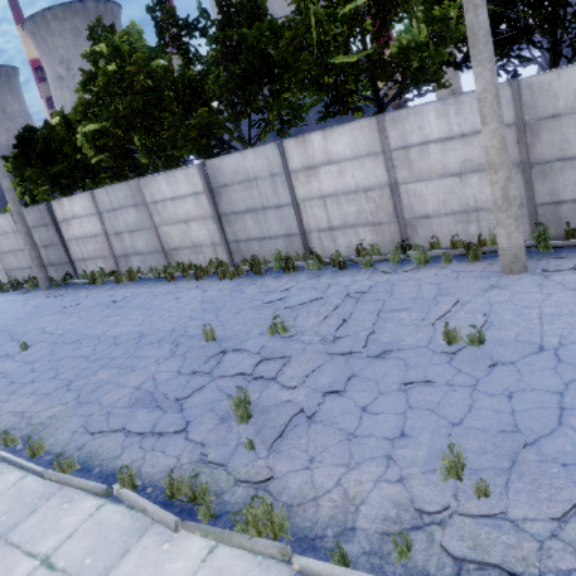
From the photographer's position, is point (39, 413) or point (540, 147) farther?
point (540, 147)

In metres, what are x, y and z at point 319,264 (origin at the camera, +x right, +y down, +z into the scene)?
(0.85, -0.72, 13.69)

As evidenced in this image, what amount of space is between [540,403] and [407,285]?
16.4 feet

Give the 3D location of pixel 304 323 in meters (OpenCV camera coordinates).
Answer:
(0.32, 0.74, 10.49)

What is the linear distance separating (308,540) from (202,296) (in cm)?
965

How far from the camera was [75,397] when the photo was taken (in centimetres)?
983

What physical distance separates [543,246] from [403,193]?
3457 mm

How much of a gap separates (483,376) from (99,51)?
20.1 m

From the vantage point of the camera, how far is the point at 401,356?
27.0 feet

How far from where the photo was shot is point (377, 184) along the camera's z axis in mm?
12790

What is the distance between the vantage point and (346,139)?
41.6ft

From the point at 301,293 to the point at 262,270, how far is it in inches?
108

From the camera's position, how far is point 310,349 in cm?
930

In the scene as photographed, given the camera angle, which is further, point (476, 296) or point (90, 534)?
point (476, 296)

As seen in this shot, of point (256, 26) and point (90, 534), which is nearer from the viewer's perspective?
point (90, 534)

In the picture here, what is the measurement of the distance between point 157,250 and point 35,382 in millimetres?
7808

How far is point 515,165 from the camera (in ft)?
36.4

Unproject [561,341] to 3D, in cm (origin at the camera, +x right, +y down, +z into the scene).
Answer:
(405, 77, 755)

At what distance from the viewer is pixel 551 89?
10.0 meters

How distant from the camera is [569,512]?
485 cm

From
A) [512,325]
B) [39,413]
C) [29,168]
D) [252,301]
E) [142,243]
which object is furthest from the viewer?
[29,168]

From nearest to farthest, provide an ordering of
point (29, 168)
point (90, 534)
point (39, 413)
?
point (90, 534) → point (39, 413) → point (29, 168)

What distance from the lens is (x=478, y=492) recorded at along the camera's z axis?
204 inches
